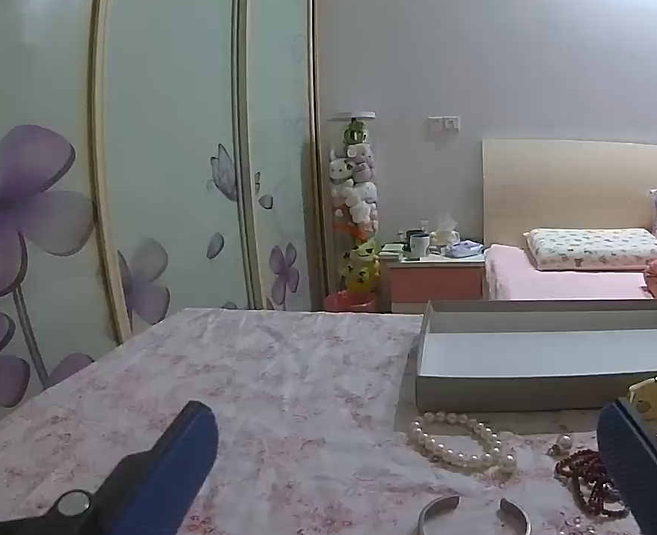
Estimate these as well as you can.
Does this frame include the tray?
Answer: Yes
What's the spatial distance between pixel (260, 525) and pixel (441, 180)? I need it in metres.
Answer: 2.23 m
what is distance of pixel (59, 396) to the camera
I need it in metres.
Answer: 0.43 m
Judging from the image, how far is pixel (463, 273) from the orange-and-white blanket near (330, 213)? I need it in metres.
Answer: Not found
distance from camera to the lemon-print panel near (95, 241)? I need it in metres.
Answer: Not in frame
